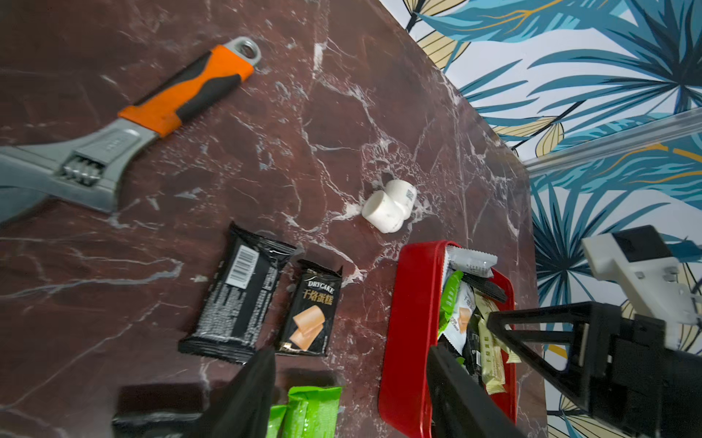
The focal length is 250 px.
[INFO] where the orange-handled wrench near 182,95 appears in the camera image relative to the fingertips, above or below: above
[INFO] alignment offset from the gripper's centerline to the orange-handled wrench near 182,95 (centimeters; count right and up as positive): -11.7, 8.2
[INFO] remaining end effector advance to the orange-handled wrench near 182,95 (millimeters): 128
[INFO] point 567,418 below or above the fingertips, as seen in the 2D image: below
